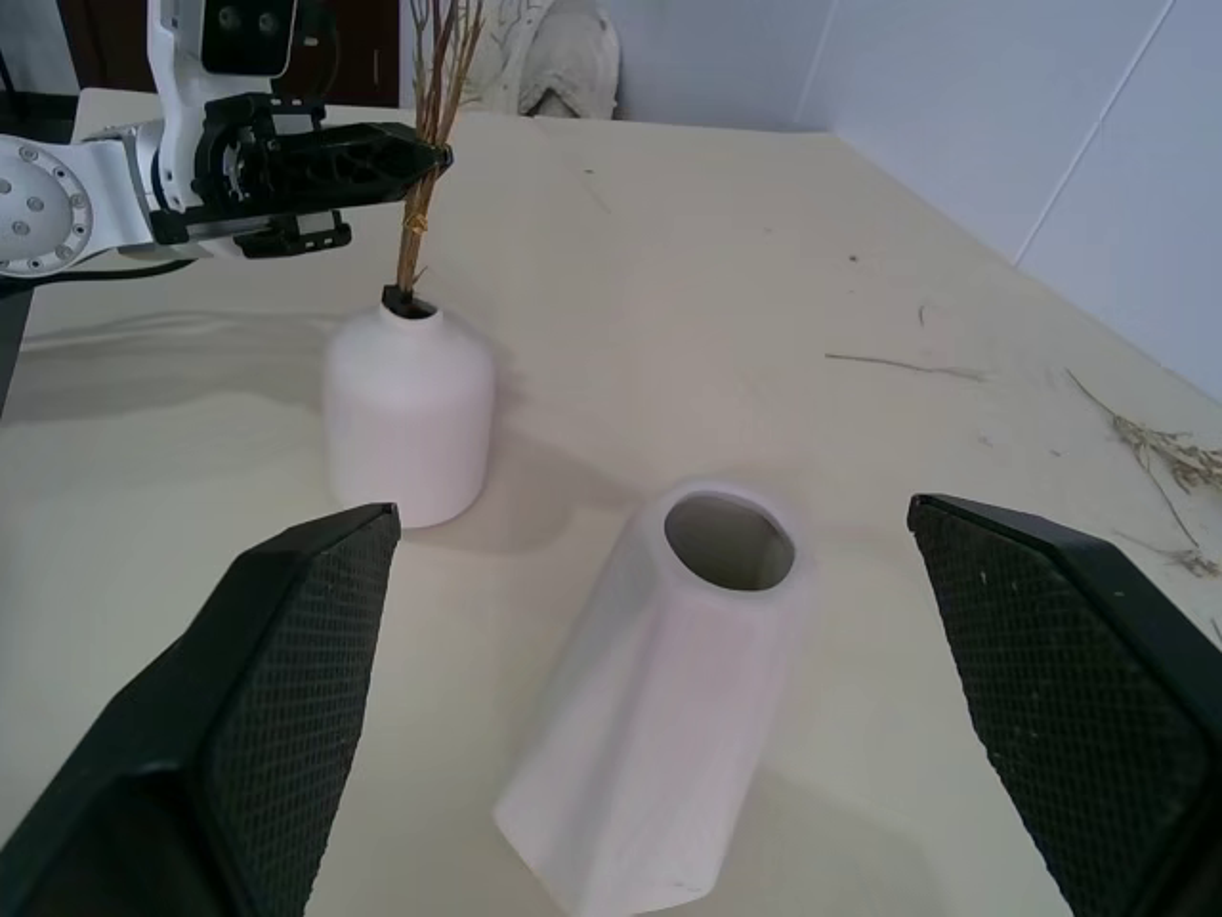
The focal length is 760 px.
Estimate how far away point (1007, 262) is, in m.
0.727
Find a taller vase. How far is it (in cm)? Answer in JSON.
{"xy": [409, 377], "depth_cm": 29.2}
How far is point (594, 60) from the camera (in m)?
1.324
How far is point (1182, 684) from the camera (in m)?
0.060
